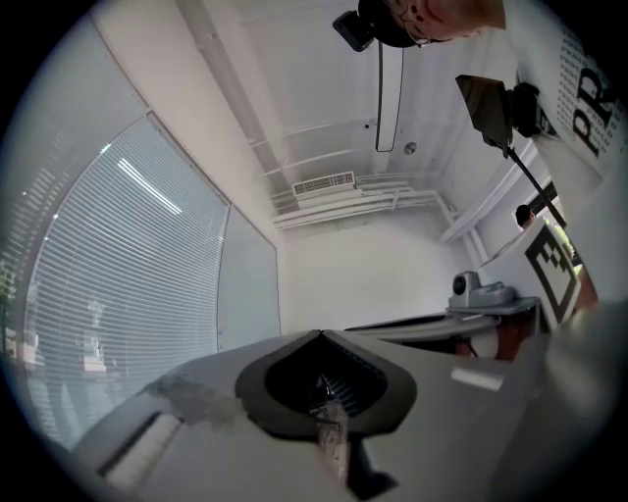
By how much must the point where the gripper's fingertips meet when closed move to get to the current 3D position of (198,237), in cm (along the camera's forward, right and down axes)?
(76.7, -84.6, -15.1)

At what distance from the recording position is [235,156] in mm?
1421

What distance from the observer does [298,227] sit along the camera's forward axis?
2699 mm

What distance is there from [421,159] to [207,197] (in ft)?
10.258

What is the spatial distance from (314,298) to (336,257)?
2.452ft

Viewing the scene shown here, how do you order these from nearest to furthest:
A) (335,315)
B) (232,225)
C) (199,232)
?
(199,232) < (232,225) < (335,315)

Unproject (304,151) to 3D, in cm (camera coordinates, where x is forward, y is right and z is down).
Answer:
(194.3, -19.2, -148.8)

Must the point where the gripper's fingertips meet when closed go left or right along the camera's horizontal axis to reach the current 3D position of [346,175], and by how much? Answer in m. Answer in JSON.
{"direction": "right", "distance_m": 0.399}

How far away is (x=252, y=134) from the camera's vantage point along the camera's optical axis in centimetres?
162.3

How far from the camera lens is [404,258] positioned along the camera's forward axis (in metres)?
2.285

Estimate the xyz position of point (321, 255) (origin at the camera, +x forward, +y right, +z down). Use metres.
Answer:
(2.440, 0.063, 0.065)

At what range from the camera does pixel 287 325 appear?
78.84 inches

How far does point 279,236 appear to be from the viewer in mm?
2545

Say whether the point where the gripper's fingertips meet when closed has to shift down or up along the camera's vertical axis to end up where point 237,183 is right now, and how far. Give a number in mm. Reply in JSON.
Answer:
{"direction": "up", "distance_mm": 815}

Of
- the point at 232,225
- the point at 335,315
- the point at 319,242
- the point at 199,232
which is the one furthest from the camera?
the point at 319,242

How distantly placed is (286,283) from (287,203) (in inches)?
54.97

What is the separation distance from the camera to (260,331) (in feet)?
4.630

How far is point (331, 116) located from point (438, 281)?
9.798ft

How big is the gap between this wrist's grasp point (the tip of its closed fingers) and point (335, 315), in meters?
2.149

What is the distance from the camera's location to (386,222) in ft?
8.519

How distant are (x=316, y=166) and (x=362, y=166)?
0.785 meters

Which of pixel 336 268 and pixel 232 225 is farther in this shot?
pixel 336 268

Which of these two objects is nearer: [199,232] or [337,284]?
[199,232]

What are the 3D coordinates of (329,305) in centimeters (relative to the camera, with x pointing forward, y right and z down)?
(211.3, 17.2, 80.3)

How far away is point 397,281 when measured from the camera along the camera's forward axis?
84.63 inches

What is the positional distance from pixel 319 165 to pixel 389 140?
3.745 ft
